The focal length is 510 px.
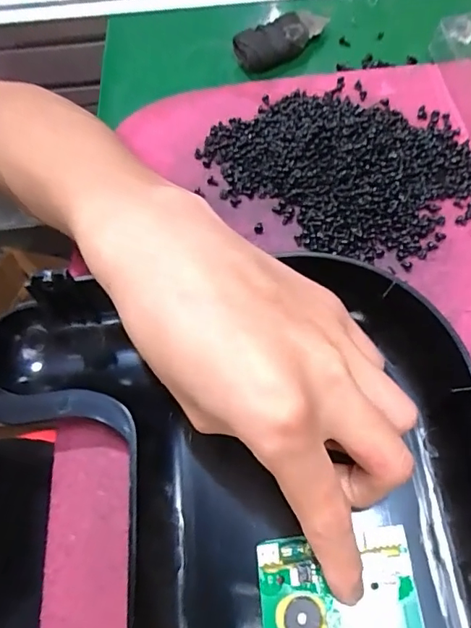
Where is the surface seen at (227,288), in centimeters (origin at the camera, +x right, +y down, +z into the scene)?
(-0.2, -0.9, 18.1)

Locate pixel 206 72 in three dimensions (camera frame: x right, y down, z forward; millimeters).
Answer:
(-20, -175, 370)

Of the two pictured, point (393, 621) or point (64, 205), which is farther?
point (64, 205)

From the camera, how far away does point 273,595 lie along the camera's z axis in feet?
0.65

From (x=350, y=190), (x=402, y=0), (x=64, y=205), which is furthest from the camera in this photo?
(x=402, y=0)

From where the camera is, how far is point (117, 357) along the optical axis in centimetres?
25.3

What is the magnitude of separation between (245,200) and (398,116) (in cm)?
10.7

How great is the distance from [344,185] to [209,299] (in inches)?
5.38

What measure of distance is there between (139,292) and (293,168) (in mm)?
147

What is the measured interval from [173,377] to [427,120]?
0.23 meters

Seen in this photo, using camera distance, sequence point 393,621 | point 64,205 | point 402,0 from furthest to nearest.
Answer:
1. point 402,0
2. point 64,205
3. point 393,621

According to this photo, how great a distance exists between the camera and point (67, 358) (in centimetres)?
25.8

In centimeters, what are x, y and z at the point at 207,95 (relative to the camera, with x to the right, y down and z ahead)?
(-1.8, -14.4, 33.7)

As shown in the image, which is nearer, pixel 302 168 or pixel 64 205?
pixel 64 205

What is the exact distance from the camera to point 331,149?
0.934ft

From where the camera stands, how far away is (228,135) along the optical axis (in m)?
0.32

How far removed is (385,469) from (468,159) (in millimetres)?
196

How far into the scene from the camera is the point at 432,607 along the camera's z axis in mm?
191

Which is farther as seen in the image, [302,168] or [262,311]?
[302,168]

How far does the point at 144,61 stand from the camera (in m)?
0.39

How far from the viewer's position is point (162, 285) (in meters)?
0.18

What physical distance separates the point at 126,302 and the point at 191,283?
1.05 inches

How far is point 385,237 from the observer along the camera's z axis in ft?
0.89
